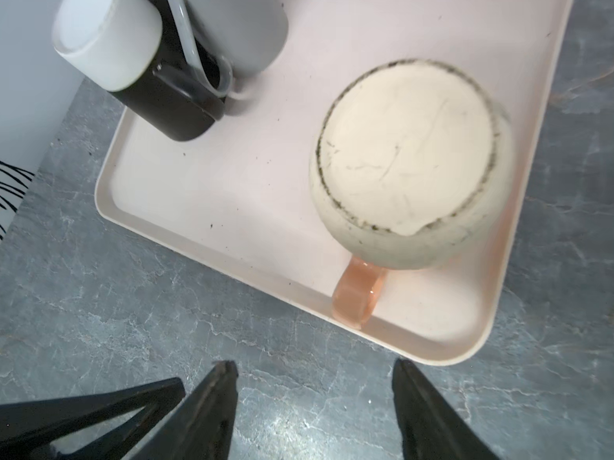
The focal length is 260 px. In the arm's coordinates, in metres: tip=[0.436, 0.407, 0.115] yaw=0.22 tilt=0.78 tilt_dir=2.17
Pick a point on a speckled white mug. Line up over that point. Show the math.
Speckled white mug: at (413, 160)
Going straight down, the gripper lands at: (355, 336)
Gap right in the image ≈ 0.041 m
Gap up in the image ≈ 0.072 m
Image right, in the arm's axes = (cos(yaw), sin(yaw)) = (cos(0.22), sin(0.22)) = (0.976, 0.218)
Image up, in the arm's axes = (-sin(yaw), cos(yaw)) = (-0.218, 0.976)
Move = gap right × image right + gap up × image up = 0.041 × (0.976, 0.218) + 0.072 × (-0.218, 0.976) = (0.024, 0.079) m
New position = tip + move = (0.436, 0.407) + (0.024, 0.079) = (0.460, 0.486) m
Length of the move = √(0.024² + 0.079²) = 0.083 m
Already lined up (within 0.02 m)? 0.083 ≥ 0.02, so no
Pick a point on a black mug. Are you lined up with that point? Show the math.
Black mug: at (115, 37)
Going straight down, the gripper lands at: (355, 336)
Gap right in the image ≈ -0.142 m
Gap up in the image ≈ 0.186 m
Image right, in the arm's axes = (cos(yaw), sin(yaw)) = (cos(0.22), sin(0.22)) = (0.976, 0.218)
Image up, in the arm's axes = (-sin(yaw), cos(yaw)) = (-0.218, 0.976)
Move = gap right × image right + gap up × image up = -0.142 × (0.976, 0.218) + 0.186 × (-0.218, 0.976) = (-0.179, 0.151) m
New position = tip + move = (0.436, 0.407) + (-0.179, 0.151) = (0.257, 0.558) m
Length of the move = √((-0.179)² + 0.151²) = 0.234 m
Lined up (within 0.02 m)? 0.234 ≥ 0.02, so no
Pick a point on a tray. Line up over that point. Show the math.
Tray: at (212, 196)
Going straight down, the gripper lands at: (355, 336)
Gap right in the image ≈ -0.133 m
Gap up in the image ≈ 0.109 m
Image right, in the arm's axes = (cos(yaw), sin(yaw)) = (cos(0.22), sin(0.22)) = (0.976, 0.218)
Image up, in the arm's axes = (-sin(yaw), cos(yaw)) = (-0.218, 0.976)
Move = gap right × image right + gap up × image up = -0.133 × (0.976, 0.218) + 0.109 × (-0.218, 0.976) = (-0.154, 0.077) m
New position = tip + move = (0.436, 0.407) + (-0.154, 0.077) = (0.282, 0.484) m
Length of the move = √((-0.154)² + 0.077²) = 0.172 m
Already lined up (within 0.02 m)? 0.172 ≥ 0.02, so no
